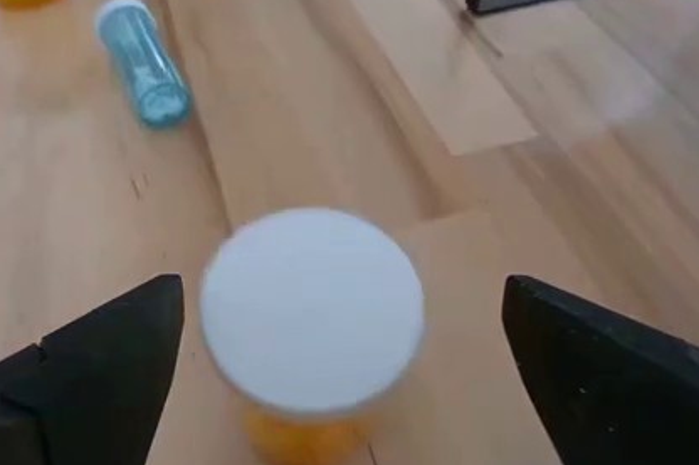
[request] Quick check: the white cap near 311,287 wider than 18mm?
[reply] Yes.
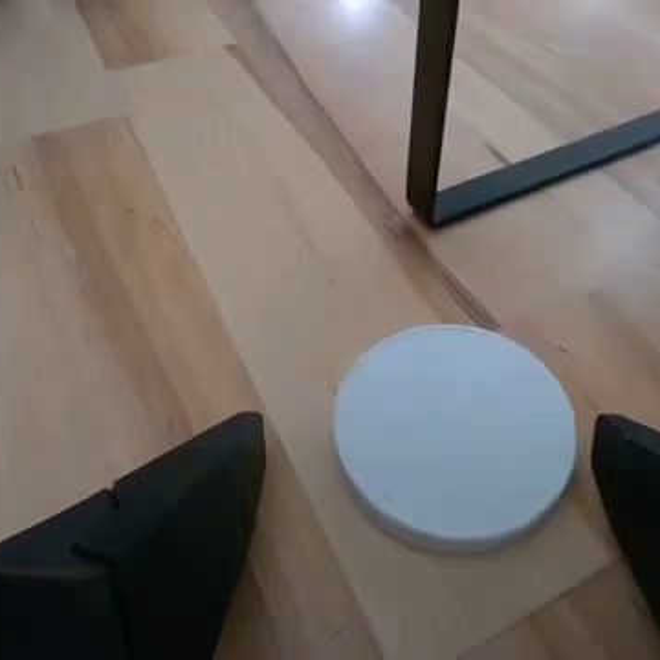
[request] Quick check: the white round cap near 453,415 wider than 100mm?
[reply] No.
